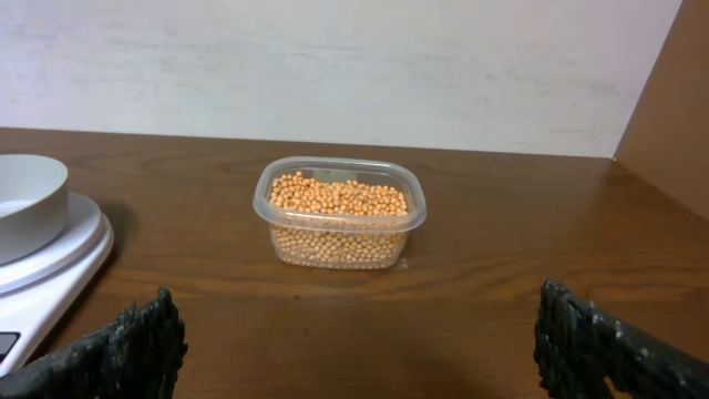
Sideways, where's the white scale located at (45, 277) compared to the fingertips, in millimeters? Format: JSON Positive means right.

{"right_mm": -239}

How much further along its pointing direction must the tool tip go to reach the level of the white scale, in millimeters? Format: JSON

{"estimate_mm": 153}

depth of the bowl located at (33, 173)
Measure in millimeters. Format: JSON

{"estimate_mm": 320}

